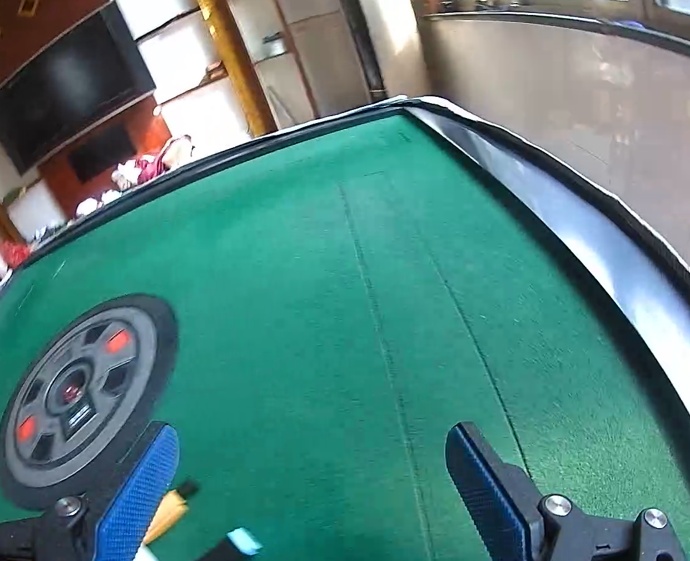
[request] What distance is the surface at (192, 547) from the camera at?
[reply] 14.9 centimetres
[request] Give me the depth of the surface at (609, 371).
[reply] 17.0 centimetres
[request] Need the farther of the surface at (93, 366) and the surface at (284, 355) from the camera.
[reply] the surface at (93, 366)
